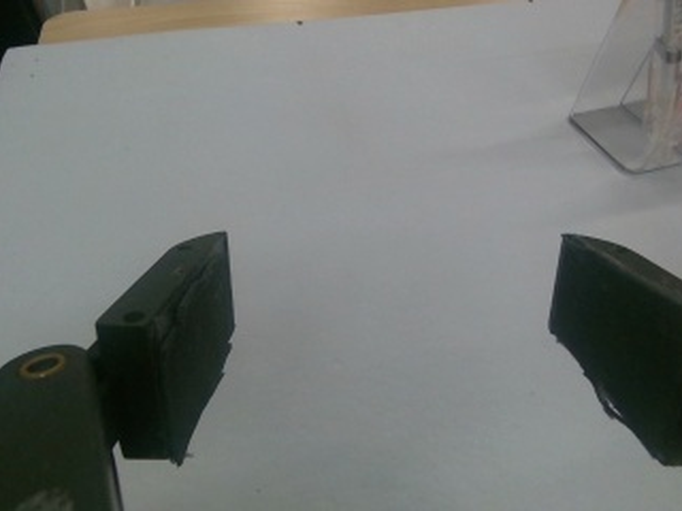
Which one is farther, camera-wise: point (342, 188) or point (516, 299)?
My answer is point (342, 188).

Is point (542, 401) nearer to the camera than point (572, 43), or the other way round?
That's point (542, 401).

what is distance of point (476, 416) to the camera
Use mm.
164 mm or so.

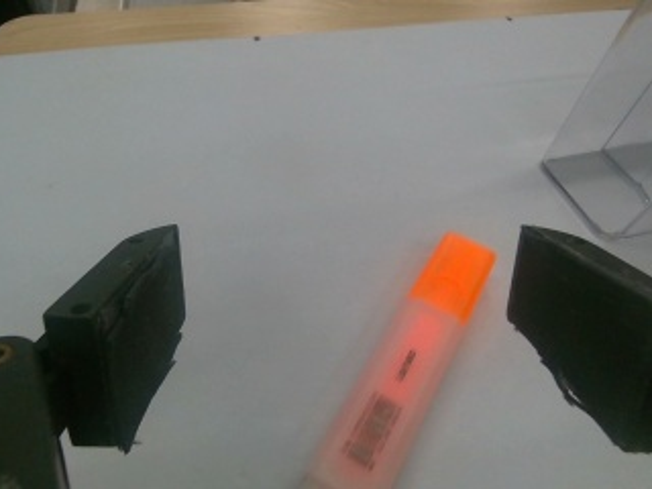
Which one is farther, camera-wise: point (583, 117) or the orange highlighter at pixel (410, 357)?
My answer is point (583, 117).

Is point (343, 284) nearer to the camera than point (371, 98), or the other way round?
That's point (343, 284).

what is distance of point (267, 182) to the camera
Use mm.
225 mm or so.

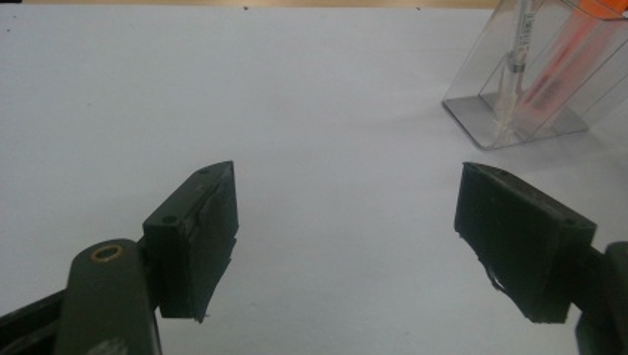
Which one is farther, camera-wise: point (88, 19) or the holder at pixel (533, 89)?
My answer is point (88, 19).

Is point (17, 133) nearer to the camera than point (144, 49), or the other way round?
That's point (17, 133).

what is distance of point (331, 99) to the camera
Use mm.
246 mm or so.

